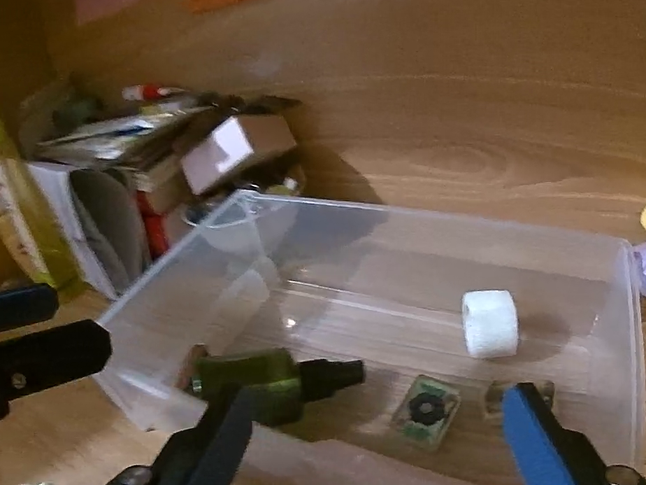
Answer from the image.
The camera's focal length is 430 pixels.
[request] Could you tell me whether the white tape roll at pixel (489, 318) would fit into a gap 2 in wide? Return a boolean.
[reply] true
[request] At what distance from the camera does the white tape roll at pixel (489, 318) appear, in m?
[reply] Along the camera's viewing axis, the white tape roll at pixel (489, 318) is 0.228 m out.
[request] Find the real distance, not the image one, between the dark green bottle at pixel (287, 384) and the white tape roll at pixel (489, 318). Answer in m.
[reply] The dark green bottle at pixel (287, 384) and the white tape roll at pixel (489, 318) sit about 0.112 m from each other.
